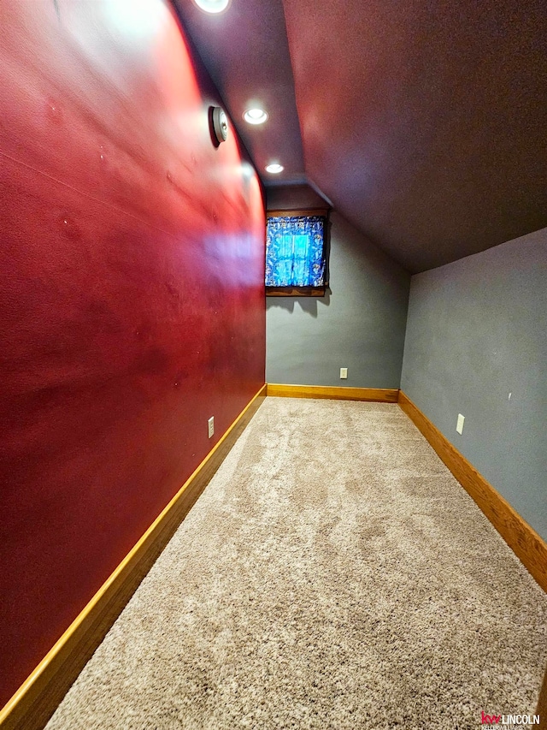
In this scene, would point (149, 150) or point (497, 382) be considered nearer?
point (149, 150)

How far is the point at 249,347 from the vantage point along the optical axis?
2629 millimetres

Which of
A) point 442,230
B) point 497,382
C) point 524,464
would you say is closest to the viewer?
point 524,464

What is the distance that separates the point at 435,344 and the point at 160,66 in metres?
2.37

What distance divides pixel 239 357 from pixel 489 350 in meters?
1.68

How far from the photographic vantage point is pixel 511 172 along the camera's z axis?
106 centimetres

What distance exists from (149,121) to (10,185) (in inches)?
27.9

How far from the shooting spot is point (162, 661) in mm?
817

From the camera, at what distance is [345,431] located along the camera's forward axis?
2.39 meters

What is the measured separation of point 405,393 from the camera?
9.74ft

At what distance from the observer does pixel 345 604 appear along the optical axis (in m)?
0.98

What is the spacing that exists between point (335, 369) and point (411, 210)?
1778 mm

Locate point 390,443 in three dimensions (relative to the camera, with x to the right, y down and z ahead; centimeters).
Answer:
(92, 62, 218)

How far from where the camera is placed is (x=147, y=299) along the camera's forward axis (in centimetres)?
108

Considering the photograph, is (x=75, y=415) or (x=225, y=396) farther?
(x=225, y=396)

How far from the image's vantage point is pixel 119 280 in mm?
933

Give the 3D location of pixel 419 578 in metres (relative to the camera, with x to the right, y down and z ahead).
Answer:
(0.57, 0.84, 1.08)

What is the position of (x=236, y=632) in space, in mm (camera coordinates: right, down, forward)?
(-121, 867, 896)

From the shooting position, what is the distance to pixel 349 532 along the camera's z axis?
4.28 feet

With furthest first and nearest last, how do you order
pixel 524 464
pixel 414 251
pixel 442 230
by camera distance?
pixel 414 251, pixel 442 230, pixel 524 464

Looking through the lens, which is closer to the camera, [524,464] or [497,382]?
[524,464]

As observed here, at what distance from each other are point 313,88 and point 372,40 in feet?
1.76

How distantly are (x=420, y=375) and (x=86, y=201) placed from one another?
2674 millimetres
